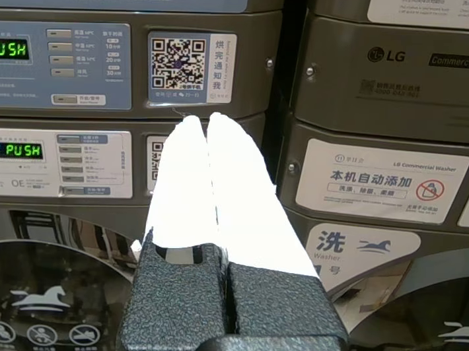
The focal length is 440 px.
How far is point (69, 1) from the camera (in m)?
0.462
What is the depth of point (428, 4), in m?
0.437
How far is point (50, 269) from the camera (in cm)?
69.4
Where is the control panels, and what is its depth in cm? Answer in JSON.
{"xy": [3, 63], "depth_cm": 49.6}
